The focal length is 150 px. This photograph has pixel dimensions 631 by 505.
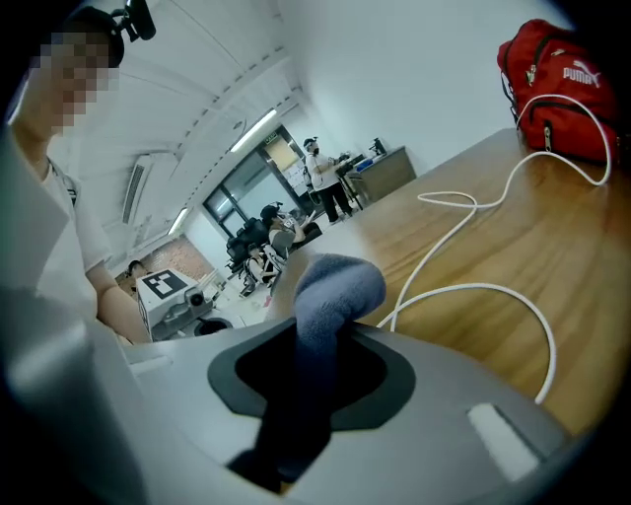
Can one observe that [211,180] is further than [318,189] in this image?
Yes

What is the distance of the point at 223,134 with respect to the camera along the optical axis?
219.0cm

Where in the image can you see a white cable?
(474, 286)

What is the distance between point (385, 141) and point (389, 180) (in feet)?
1.618

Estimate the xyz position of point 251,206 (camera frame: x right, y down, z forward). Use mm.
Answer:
(-1844, -1185, 3996)

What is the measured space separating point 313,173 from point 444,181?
2276 mm

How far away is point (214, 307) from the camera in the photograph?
0.196 meters

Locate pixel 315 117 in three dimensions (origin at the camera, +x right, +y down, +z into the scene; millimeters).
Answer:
(-11, -2867, 2676)

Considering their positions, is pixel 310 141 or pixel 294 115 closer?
pixel 310 141

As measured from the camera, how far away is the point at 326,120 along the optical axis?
241.8cm

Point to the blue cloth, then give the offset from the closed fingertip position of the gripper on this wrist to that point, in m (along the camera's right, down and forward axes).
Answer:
[335, 287], offset (0.020, -0.027, -0.011)

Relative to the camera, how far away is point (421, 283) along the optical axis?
14.9cm

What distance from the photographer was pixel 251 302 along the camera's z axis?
7.601 feet

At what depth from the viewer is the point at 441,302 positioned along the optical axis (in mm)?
117

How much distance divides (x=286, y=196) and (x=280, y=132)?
165.7cm

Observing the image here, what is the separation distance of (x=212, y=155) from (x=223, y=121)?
0.890 meters

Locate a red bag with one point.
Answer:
(557,90)

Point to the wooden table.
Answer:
(513, 238)

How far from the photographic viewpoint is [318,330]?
0.079 m

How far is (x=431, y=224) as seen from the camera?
0.681 feet

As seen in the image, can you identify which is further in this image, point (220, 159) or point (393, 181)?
point (220, 159)
